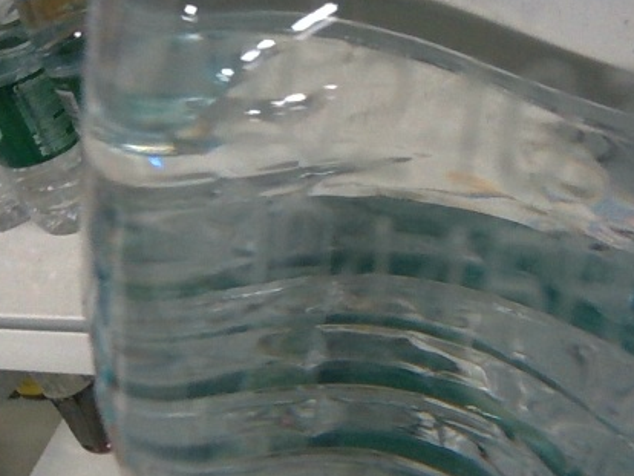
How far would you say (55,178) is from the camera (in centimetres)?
40.5

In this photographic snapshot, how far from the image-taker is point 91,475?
2.088 ft

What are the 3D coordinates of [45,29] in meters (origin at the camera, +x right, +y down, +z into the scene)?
(-0.151, -0.116, 0.341)

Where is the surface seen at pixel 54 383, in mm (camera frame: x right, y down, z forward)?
(-247, 138, 583)

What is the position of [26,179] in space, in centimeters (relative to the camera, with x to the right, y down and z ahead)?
(-19.0, -3.8, 40.5)

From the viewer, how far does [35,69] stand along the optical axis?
0.371 metres

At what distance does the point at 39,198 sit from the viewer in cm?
41.8

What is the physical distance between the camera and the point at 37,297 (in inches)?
15.41

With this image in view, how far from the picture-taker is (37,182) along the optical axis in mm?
407

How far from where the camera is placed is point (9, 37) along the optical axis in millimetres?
354

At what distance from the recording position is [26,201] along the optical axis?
0.427m

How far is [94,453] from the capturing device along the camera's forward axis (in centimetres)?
65.2

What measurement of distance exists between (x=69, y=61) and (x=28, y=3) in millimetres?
37
